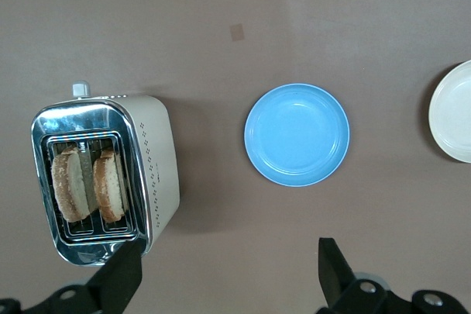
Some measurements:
TCP to the toaster at (128,124) along tool axis	25.6 cm.
the toaster at (128,124) L/R	Left.
the blue plate at (297,129) L/R	Right.
the bread slice at (105,182) side relative to gripper (left/right)	Left.
